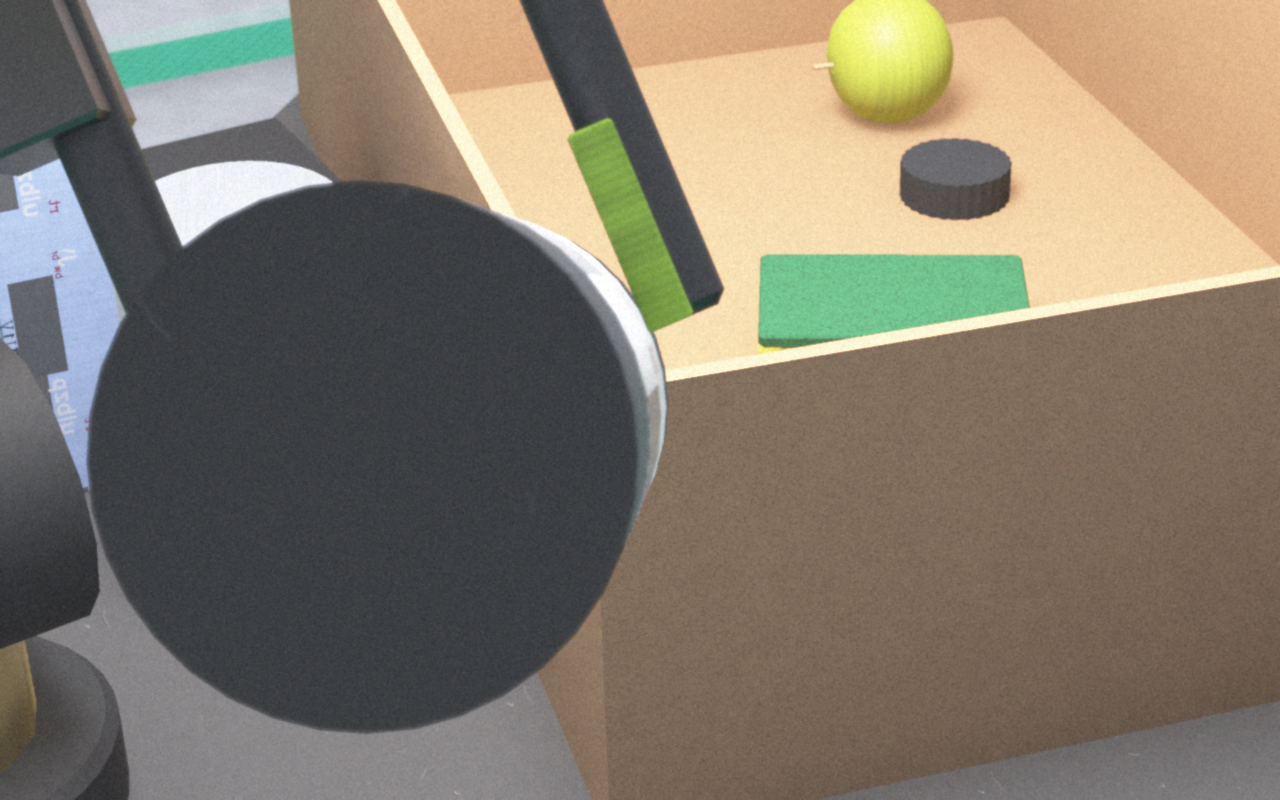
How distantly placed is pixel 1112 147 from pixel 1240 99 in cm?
10.9

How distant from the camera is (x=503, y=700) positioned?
0.879 metres

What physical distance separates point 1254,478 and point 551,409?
58.3cm

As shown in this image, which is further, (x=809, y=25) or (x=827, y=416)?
(x=809, y=25)

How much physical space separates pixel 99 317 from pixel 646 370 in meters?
0.674

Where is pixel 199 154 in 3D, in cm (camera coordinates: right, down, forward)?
(-18.7, -10.4, 106.2)

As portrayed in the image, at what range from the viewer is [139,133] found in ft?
8.339

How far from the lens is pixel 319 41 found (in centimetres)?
118.6

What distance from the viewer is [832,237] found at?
116.9 centimetres

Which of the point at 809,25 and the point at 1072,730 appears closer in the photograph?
the point at 1072,730

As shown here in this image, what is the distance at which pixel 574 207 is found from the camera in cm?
120.2

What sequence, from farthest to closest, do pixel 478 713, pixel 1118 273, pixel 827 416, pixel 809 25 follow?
pixel 809 25, pixel 1118 273, pixel 478 713, pixel 827 416

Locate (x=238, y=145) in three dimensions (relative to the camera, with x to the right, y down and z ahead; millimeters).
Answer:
(-171, -109, 1069)

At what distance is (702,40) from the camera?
4.418 feet

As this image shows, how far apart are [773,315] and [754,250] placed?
0.124 meters

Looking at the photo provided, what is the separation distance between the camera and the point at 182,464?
0.891ft

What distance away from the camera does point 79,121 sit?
37.5 centimetres

